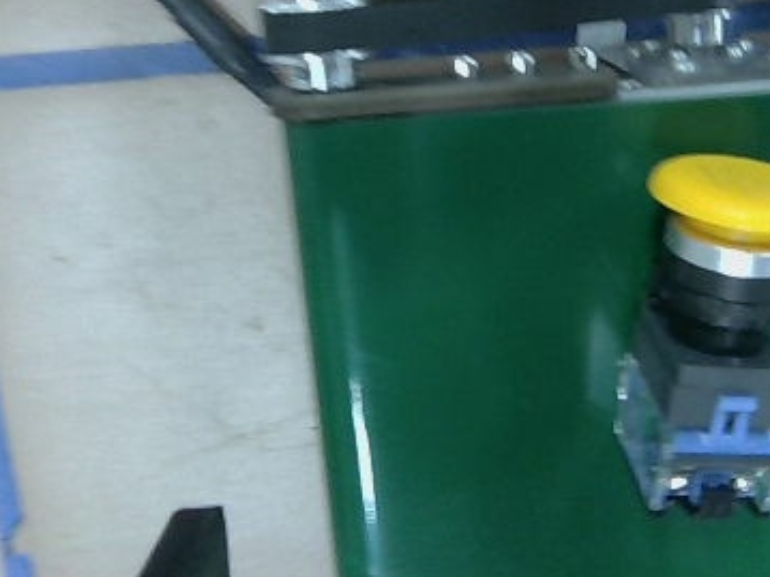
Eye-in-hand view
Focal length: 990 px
Question: With a left-right mirroring error, which side of the gripper would the yellow button located at [736, 200] show up on in the camera image, left or right? Format: JSON
Answer: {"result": "left"}

Question: In the camera image, with column numbers increasing rightward, does the yellow button located at [736, 200] have a smaller or larger column number than the gripper? Format: JSON
Answer: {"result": "larger"}

